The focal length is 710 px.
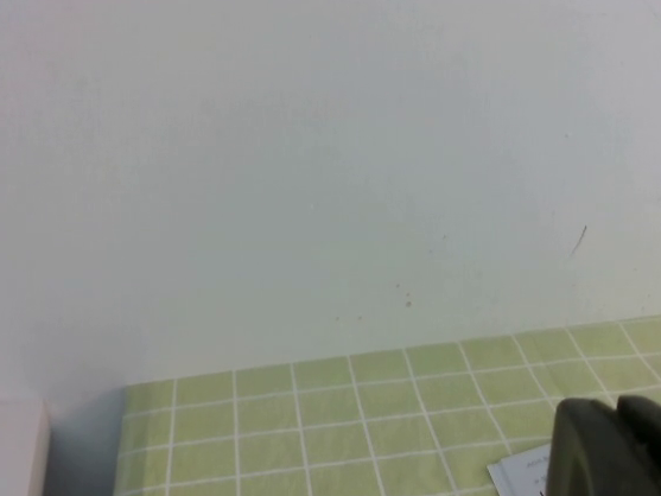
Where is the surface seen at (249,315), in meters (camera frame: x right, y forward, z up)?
(-0.068, 0.598, -0.056)

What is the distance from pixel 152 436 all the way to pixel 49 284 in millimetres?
142

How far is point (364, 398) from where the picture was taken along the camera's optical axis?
1.929 feet

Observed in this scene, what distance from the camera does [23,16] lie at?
1.488 feet

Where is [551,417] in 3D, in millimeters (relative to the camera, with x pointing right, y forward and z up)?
(172, 561, -133)

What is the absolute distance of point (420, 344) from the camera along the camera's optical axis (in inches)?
25.40

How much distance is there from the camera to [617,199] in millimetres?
603

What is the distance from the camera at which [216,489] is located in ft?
1.661

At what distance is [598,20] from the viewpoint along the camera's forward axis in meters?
0.524

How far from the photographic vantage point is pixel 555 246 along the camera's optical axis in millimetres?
616

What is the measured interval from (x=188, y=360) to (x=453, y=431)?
0.229 meters

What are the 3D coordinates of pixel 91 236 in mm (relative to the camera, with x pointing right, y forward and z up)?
(-178, 537, 8)

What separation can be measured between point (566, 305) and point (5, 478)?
48.5 cm

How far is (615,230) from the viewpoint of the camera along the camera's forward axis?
618mm

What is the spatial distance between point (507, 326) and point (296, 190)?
0.243m

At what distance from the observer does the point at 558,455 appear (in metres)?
0.110

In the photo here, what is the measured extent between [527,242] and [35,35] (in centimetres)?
40.5

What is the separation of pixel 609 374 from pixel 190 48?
0.424m
